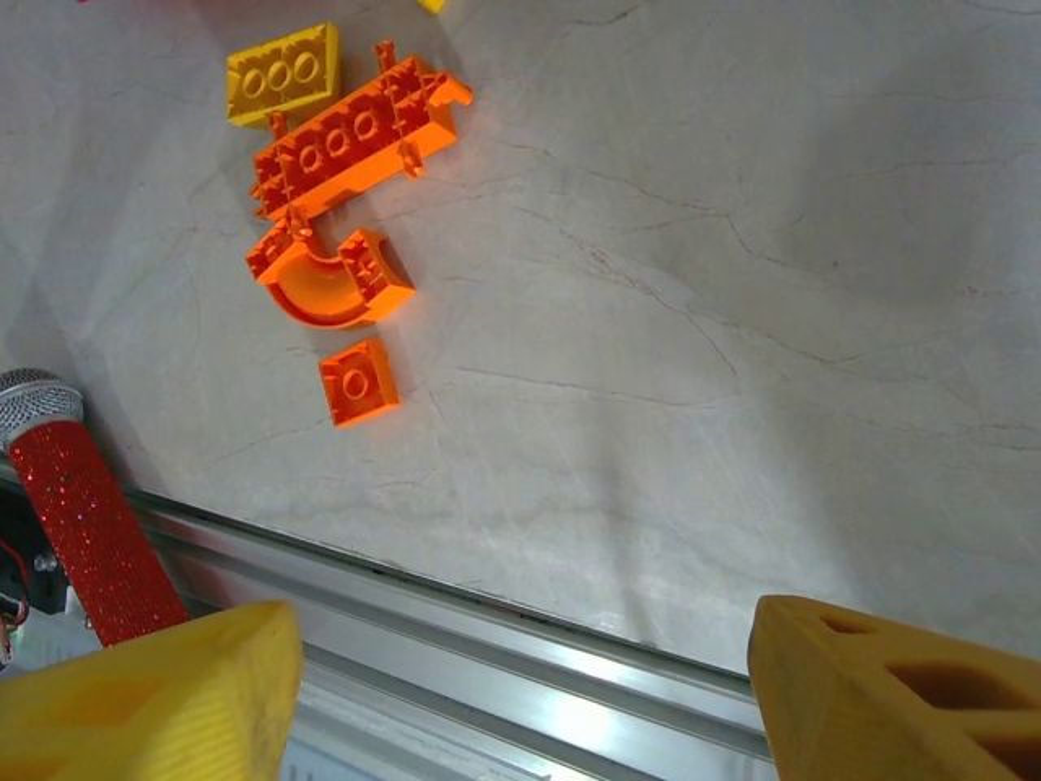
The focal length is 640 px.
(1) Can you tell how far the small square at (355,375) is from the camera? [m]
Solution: 0.285 m
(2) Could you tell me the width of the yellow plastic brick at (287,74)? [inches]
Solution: 1.4 in
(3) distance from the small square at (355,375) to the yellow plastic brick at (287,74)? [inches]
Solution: 5.6 in
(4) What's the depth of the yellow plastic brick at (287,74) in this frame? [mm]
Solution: 290 mm
